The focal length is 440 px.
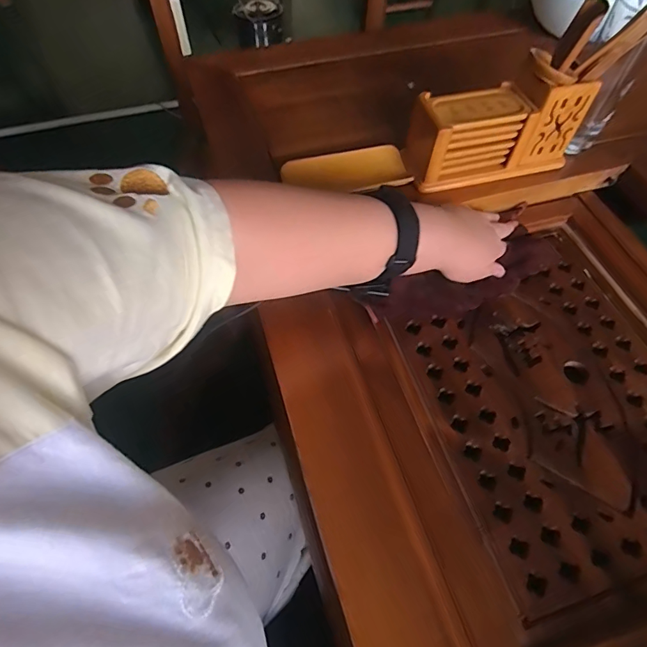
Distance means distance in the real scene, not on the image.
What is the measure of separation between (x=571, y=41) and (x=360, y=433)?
43.7cm

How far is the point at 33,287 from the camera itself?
17.2 cm

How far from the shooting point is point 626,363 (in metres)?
0.45

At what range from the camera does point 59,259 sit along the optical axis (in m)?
0.18

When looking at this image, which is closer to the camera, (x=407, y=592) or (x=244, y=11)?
(x=407, y=592)

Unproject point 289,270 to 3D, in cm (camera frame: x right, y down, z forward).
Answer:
(-2.6, -4.0, 32.9)

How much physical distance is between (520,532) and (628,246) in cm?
38.2

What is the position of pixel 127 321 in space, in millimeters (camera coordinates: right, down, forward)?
(-99, -1, 221)

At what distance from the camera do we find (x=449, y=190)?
0.53m

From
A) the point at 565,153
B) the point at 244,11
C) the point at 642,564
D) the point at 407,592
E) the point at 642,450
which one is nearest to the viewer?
the point at 407,592

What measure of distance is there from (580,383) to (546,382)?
3.5 centimetres

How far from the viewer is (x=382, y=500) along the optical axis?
1.148ft

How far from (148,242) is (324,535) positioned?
25.5cm

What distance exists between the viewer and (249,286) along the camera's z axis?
12.77 inches

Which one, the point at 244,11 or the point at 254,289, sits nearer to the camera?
the point at 254,289

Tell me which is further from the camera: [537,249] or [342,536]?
[537,249]

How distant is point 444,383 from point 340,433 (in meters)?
0.13

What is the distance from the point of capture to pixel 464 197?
535mm

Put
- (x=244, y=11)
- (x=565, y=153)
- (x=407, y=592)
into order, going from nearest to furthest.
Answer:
(x=407, y=592) → (x=565, y=153) → (x=244, y=11)

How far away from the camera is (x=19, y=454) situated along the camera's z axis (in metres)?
0.16

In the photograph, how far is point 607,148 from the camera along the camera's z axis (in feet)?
1.87

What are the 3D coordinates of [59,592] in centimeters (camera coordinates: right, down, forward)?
(-9.3, 9.5, 15.4)

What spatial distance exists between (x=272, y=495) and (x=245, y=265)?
0.35 m
